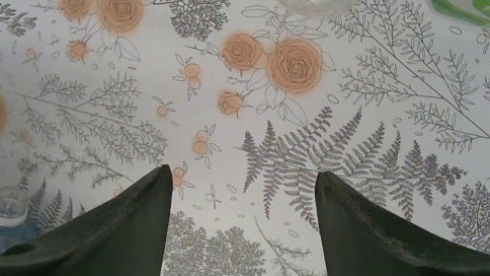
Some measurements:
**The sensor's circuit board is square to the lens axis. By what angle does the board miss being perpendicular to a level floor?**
approximately 70 deg

